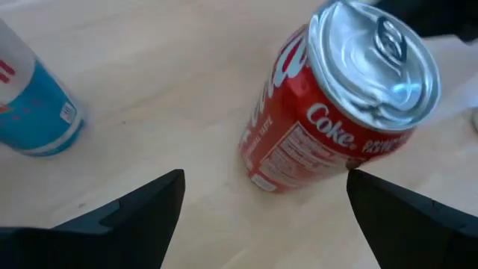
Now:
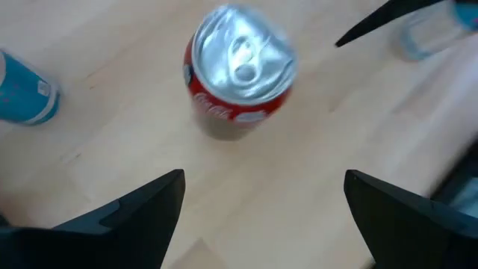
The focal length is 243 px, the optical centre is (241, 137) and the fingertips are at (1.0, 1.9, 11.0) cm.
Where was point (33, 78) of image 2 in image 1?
[59, 97]
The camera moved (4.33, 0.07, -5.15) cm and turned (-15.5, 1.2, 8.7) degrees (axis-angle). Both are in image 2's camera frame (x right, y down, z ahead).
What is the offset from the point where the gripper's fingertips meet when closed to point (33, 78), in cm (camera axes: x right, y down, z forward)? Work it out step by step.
Same point in image 1: (59, 97)
Lens distortion: small
With the camera's turn undone = (59, 97) rotated by (15.5, -1.2, -8.7) degrees = (28, 56)
Disparity in y = 56 − 78 = -22 px
Pixels from centre = 56 − 137 = -81 px
Depth = (focal length × move down − pixels from centre × move ahead) / disparity = (243 × 0.07 − (-81) × (-5.15)) / (-22) = (17.01 − 417.15) / (-22) = -400.14 / (-22) = 18.2 cm
Right of the camera ≈ -15.8 cm
Down from the camera ≈ -4.4 cm
From the fingertips = (right, down, depth) − fingertips = (-15.8, -4.4, 18.2) − (1.0, 1.9, 11.0) = (-16.8, -6.3, 7.2) cm
Would closing now pinch that exact spot? no
